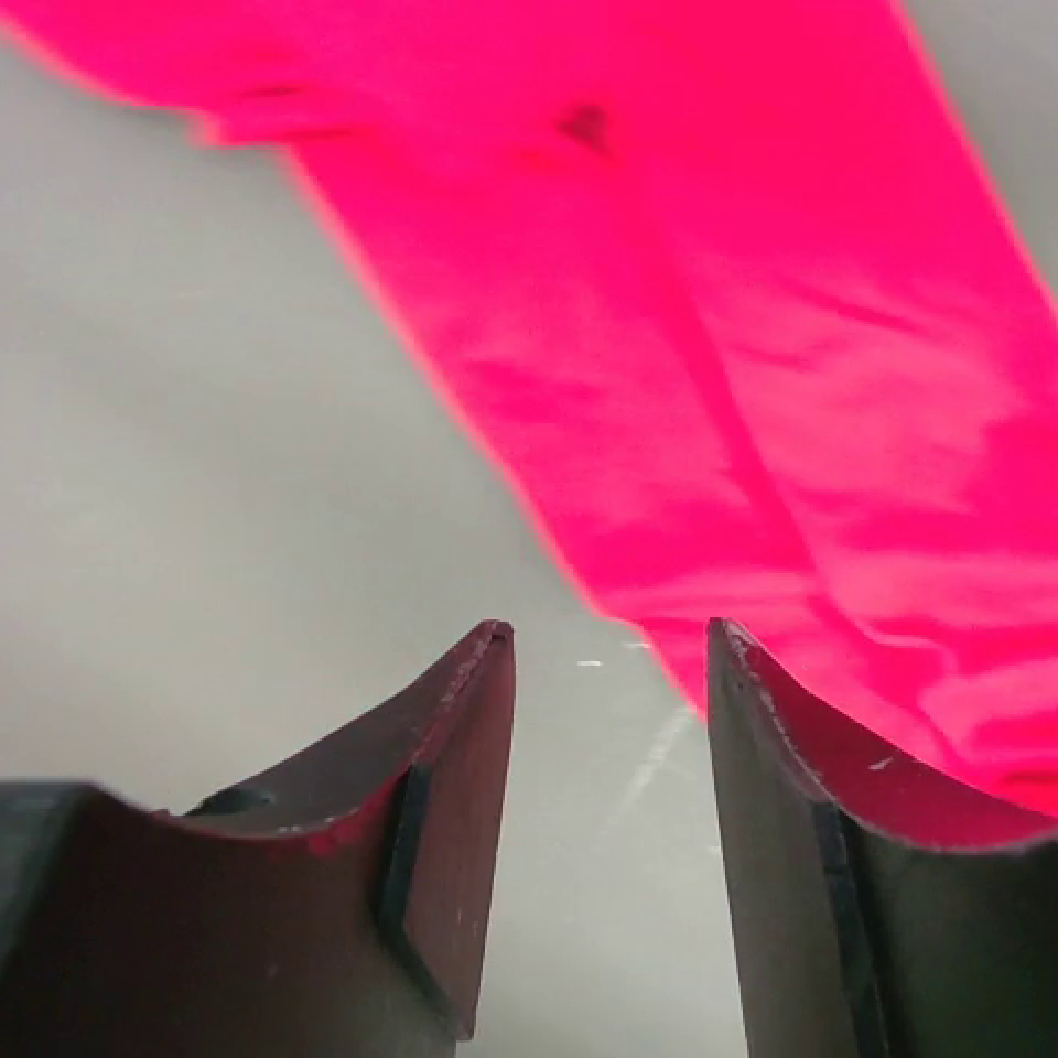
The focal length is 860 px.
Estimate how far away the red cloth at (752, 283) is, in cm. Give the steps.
Actual size ≈ 19.9 cm
Edge pixels: (531, 512), (938, 93)
Size in pixels = √((938 - 531)² + (512 - 93)²) = 584 px
Depth = focal length × actual size / size in pixels = 860 × 19.9 / 584 = 29.3 cm
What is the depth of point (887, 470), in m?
0.30
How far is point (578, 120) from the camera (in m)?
0.29
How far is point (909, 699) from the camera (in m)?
0.32
